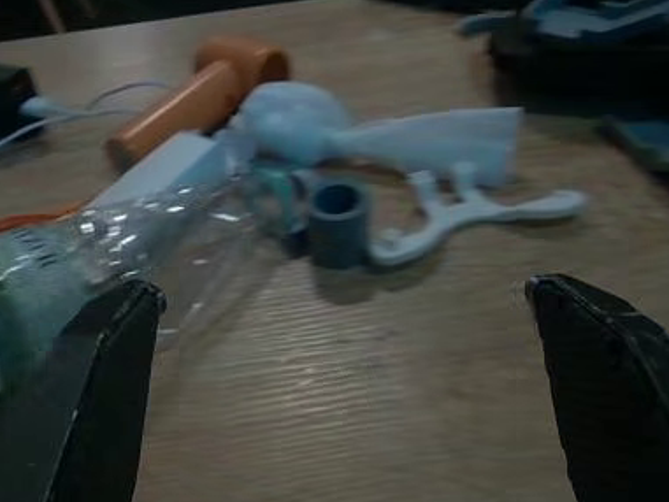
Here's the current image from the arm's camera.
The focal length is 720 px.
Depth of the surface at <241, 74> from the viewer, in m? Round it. 0.43 m
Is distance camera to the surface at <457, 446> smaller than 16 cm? no
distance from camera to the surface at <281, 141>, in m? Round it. 0.38 m
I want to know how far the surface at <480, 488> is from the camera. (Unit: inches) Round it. 10 in
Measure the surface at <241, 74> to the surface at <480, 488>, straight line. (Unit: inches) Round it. 11 in
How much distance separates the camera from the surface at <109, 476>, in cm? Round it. 8 cm
